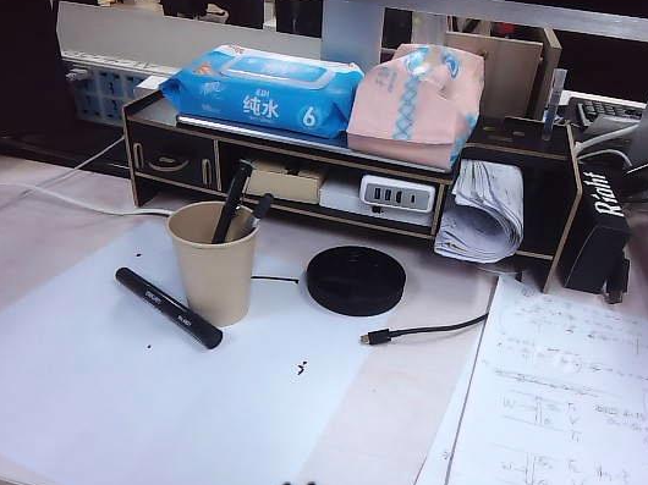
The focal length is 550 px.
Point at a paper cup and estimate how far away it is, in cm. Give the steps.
Position in the image: (214, 269)
Endpoints: (204, 202), (237, 321)
Size in the image = √((237 − 204)² + (321 − 202)²) = 123 px
Real size ≈ 11.0 cm
Distance from the camera = focal length × real size ÷ size in the image = 550 × 11.0 ÷ 123 = 49.2 cm
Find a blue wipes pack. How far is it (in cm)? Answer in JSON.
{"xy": [235, 83], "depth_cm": 56.5}
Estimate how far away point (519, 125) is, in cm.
68.5
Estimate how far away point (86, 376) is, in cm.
43.5
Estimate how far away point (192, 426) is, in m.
0.41
